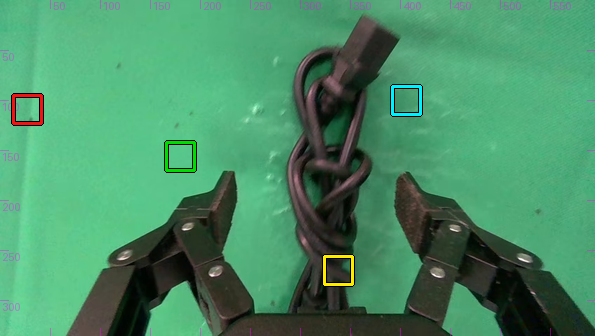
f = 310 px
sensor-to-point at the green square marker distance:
17cm.
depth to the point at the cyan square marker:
16cm.
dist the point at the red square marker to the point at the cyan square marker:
21cm.
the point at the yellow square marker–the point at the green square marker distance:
11cm.
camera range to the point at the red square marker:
17cm.
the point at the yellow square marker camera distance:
16cm.
